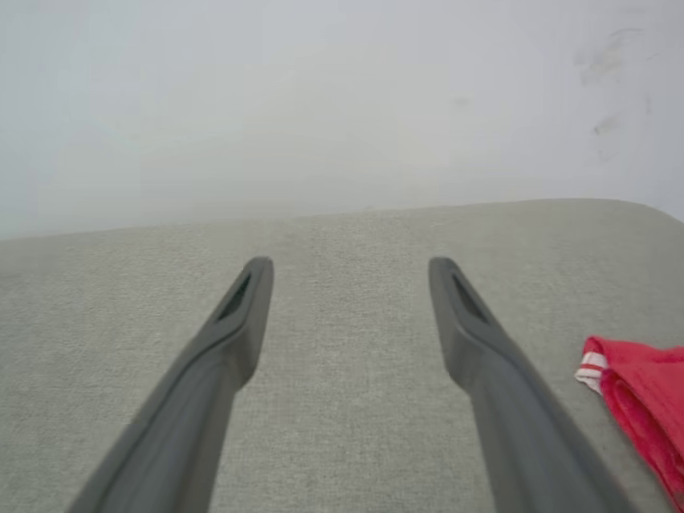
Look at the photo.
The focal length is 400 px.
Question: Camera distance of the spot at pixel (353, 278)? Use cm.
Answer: 32.8cm

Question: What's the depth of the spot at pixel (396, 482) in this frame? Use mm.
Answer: 197mm

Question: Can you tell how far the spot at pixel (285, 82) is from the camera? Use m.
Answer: 0.526m

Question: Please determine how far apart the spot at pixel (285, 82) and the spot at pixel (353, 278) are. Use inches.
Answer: 13.2in

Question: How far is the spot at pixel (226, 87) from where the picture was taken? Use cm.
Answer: 53.3cm

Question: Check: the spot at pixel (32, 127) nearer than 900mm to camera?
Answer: yes

